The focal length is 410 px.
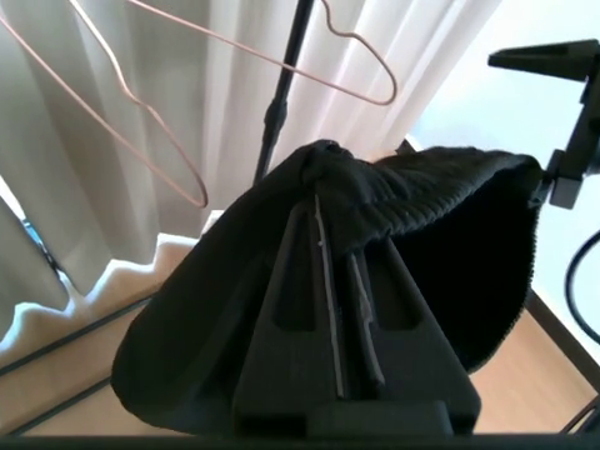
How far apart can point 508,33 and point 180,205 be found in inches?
45.67

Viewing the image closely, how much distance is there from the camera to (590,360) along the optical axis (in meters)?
1.499

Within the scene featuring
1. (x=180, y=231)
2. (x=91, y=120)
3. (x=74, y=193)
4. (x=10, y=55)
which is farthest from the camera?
(x=180, y=231)

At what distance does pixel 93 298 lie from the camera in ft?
4.218

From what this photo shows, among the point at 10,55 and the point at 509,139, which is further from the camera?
the point at 509,139

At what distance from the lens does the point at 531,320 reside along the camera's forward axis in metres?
1.616

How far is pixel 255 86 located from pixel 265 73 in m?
0.048

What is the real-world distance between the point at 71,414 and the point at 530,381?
1.505 m

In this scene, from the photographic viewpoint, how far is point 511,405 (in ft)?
4.653

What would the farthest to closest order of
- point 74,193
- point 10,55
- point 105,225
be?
point 105,225 → point 74,193 → point 10,55

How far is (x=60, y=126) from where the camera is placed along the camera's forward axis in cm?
76.2

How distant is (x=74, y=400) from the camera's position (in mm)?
1130

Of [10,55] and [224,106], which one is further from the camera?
[224,106]

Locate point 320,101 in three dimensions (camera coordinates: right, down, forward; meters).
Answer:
(0.059, -0.353, 1.172)

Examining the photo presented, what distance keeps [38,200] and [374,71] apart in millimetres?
944

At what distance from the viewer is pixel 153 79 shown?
813mm

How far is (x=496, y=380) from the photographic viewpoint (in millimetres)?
1450

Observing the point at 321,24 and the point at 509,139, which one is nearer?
the point at 321,24

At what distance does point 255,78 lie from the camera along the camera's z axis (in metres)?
0.973

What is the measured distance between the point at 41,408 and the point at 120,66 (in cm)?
94.9

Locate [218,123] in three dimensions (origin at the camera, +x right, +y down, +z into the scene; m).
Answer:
(-0.205, -0.258, 1.035)

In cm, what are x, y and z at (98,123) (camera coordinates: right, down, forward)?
(-37.6, -19.1, 76.5)

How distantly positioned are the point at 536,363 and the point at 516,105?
0.943m
